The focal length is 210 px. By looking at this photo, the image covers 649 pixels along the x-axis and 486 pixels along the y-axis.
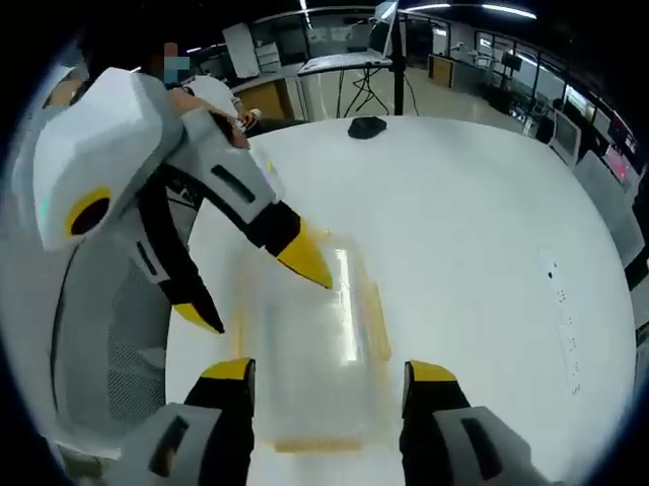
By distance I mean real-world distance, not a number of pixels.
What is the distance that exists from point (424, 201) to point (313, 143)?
0.267 m

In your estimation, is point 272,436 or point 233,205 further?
point 272,436

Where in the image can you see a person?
[203, 86]

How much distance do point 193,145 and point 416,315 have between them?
9.39 inches

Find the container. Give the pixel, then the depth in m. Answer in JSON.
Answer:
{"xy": [309, 344], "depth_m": 0.211}

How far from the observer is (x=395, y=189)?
0.308m

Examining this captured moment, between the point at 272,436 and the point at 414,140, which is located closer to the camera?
the point at 272,436

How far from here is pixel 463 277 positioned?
0.223 meters

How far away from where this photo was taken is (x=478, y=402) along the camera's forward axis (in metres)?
0.146

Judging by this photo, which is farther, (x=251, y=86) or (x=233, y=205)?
(x=251, y=86)

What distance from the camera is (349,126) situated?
1.444ft

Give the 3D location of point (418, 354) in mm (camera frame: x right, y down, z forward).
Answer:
(95, 100, 189)

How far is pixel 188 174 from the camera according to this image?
3.14 inches

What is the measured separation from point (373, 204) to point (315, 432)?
29.9 cm

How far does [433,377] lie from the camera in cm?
7.9

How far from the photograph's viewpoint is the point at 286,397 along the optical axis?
7.22 inches

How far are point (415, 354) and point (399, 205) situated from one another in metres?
0.204

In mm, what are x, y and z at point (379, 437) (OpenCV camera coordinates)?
(53, 178, 150)

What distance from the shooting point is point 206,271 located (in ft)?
0.907
